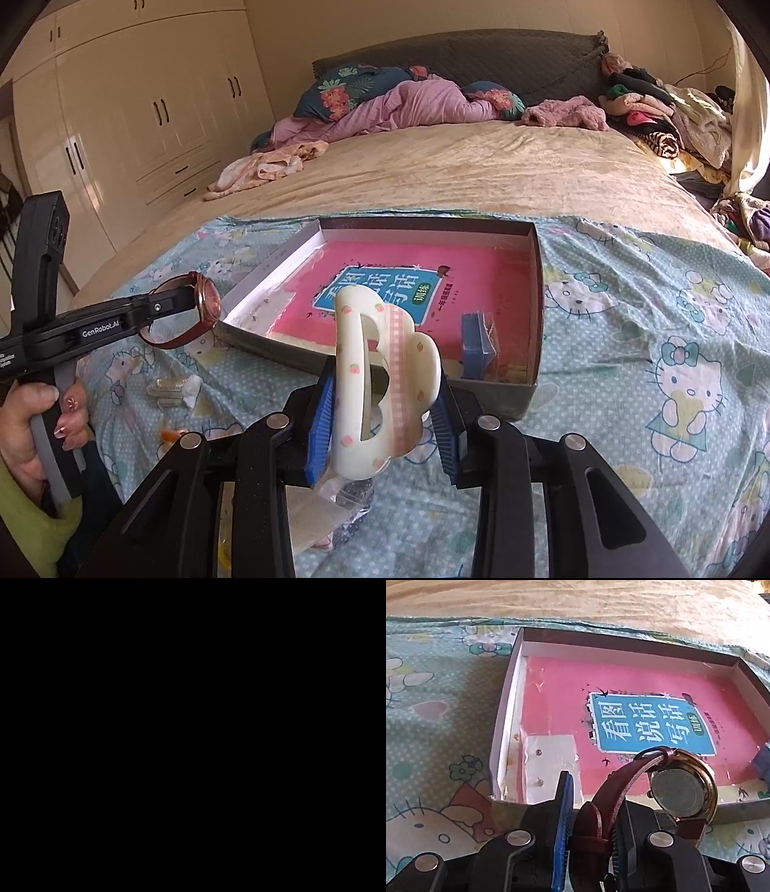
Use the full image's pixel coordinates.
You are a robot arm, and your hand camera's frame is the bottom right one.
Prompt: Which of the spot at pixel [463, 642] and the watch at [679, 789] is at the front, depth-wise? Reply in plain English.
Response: When the spot at pixel [463, 642] and the watch at [679, 789] are compared by distance to the camera, the closer is the watch at [679, 789].

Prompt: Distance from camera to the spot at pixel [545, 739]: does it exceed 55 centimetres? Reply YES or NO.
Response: NO

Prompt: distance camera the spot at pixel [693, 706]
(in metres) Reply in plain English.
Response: Seen from the camera, the spot at pixel [693, 706] lies at a depth of 0.326 metres.

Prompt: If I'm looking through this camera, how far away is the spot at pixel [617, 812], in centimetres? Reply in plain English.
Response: The distance between the lens and the spot at pixel [617, 812] is 9.6 centimetres.

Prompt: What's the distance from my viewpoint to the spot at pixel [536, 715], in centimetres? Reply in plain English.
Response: The spot at pixel [536, 715] sits 27.7 centimetres from the camera.

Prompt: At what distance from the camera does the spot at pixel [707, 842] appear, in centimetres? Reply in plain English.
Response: Measured from the camera, the spot at pixel [707, 842] is 21.1 centimetres away.

